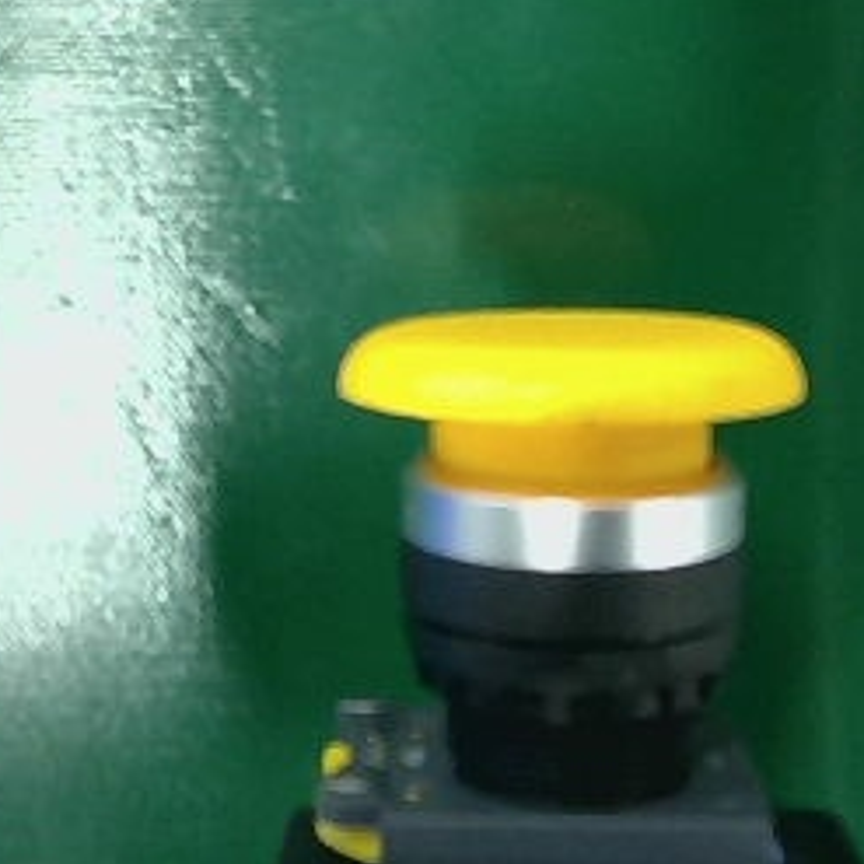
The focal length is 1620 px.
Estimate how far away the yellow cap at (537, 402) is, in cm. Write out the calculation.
Physical size ≈ 4.1 cm
Edges: (351, 402), (799, 402)
Size in pixels = 799 - 351 = 448 px
Depth = focal length · physical size / size in pixels = 1620 · 4.1 / 448 = 14.8 cm
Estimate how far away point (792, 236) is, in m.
0.183
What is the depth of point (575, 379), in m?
0.139
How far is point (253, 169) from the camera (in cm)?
18.0
